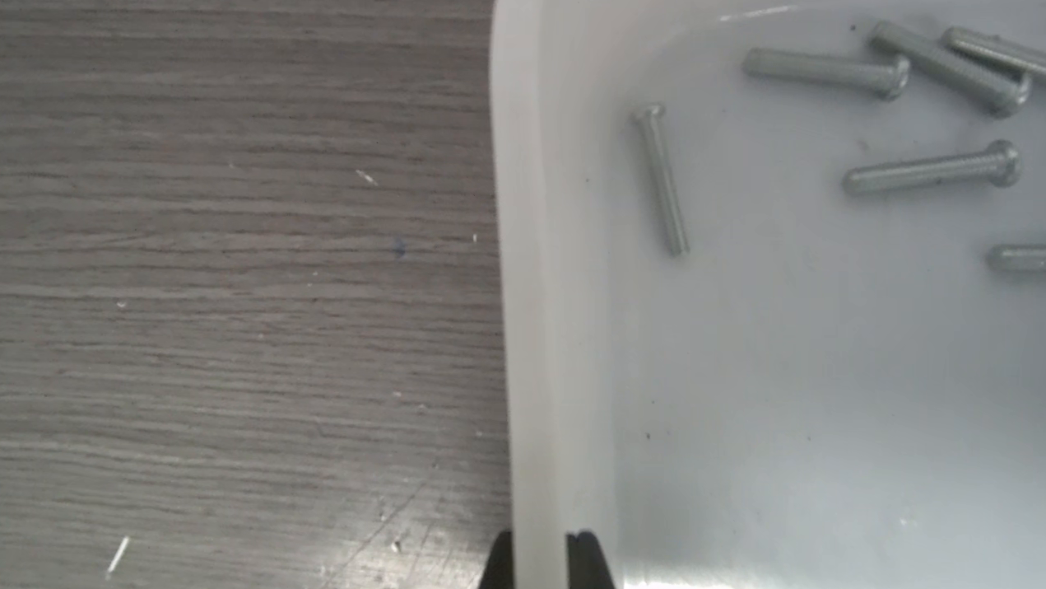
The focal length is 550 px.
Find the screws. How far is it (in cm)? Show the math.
Pixel: (932, 170)
Edge pixels: (845, 173), (1019, 162)
Span in pixels = sqrt((1019 - 845)^2 + (173 - 162)^2) = 174 px
Physical span ≈ 3.8 cm
Distance from the camera = focal length * physical span / span in pixels = 550 * 3.8 / 174 = 12.0 cm
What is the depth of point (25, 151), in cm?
14.2
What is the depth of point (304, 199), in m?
0.137
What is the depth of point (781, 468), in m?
0.124
